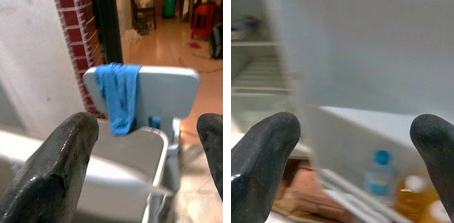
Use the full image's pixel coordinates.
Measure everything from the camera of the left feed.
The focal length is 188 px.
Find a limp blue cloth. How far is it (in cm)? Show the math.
Pixel: (119, 95)
Edges: (114, 135), (118, 63)
Span in pixels = √((118 − 114)² + (135 − 63)²) = 72 px
True span ≈ 24.8 cm
Depth = focal length × true span / span in pixels = 188 × 24.8 / 72 = 64.8 cm
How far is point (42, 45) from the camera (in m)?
0.675
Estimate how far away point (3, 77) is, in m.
0.689
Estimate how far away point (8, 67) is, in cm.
73.0
